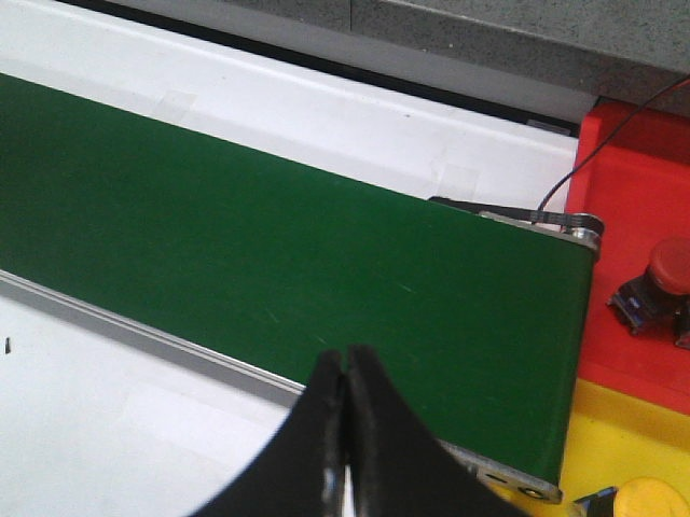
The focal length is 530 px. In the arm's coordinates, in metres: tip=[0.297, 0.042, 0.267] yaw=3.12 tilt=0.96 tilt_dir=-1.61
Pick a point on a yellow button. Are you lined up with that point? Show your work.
Yellow button: pixel (643, 495)
Where the gripper would land if lowered vertically: below the image
Offset right in the image ≈ 0.142 m
Offset up in the image ≈ 0.005 m
Image right, in the arm's axes = (cos(yaw), sin(yaw)) = (cos(3.12), sin(3.12)) = (-1.000, 0.022)
Image up, in the arm's axes = (-sin(yaw), cos(yaw)) = (-0.022, -1.000)
Move = offset right × image right + offset up × image up = 0.142 × (-1.000, 0.022) + 0.005 × (-0.022, -1.000) = (-0.142, -0.002) m
New position = tip + move = (0.297, 0.042) + (-0.142, -0.002) = (0.155, 0.040) m
Length of the move = √((-0.142)² + (-0.002)²) = 0.142 m
Lined up (within 0.02 m)? 0.142 ≥ 0.02, so no
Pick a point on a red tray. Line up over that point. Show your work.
Red tray: pixel (636, 185)
Where the gripper would land if lowered vertically: below the image
Offset right in the image ≈ 0.246 m
Offset up in the image ≈ 0.251 m
Image right, in the arm's axes = (cos(yaw), sin(yaw)) = (cos(3.12), sin(3.12)) = (-1.000, 0.022)
Image up, in the arm's axes = (-sin(yaw), cos(yaw)) = (-0.022, -1.000)
Move = offset right × image right + offset up × image up = 0.246 × (-1.000, 0.022) + 0.251 × (-0.022, -1.000) = (-0.252, -0.246) m
New position = tip + move = (0.297, 0.042) + (-0.252, -0.246) = (0.045, -0.204) m
Length of the move = √((-0.252)² + (-0.246)²) = 0.352 m
Lined up to begin with (within 0.02 m)? 0.352 ≥ 0.02, so no
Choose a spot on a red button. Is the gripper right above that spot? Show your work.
Red button: pixel (670, 261)
Where the gripper would land if lowered vertically: below the image
Offset right in the image ≈ 0.197 m
Offset up in the image ≈ 0.134 m
Image right, in the arm's axes = (cos(yaw), sin(yaw)) = (cos(3.12), sin(3.12)) = (-1.000, 0.022)
Image up, in the arm's axes = (-sin(yaw), cos(yaw)) = (-0.022, -1.000)
Move = offset right × image right + offset up × image up = 0.197 × (-1.000, 0.022) + 0.134 × (-0.022, -1.000) = (-0.200, -0.130) m
New position = tip + move = (0.297, 0.042) + (-0.200, -0.130) = (0.097, -0.088) m
Length of the move = √((-0.200)² + (-0.130)²) = 0.239 m
Lined up (within 0.02 m)? 0.239 ≥ 0.02, so no
